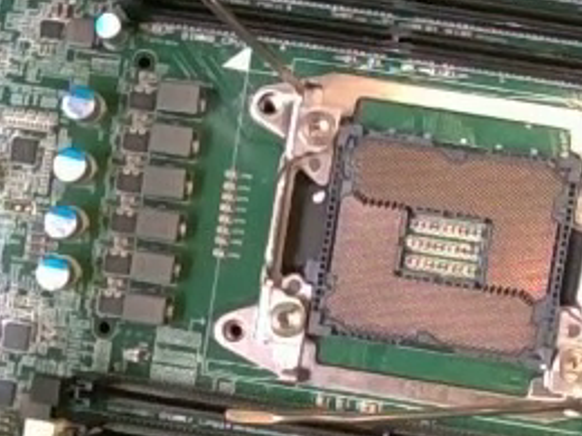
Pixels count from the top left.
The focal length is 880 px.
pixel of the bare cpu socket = x=437, y=235
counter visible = no
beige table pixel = not in this picture
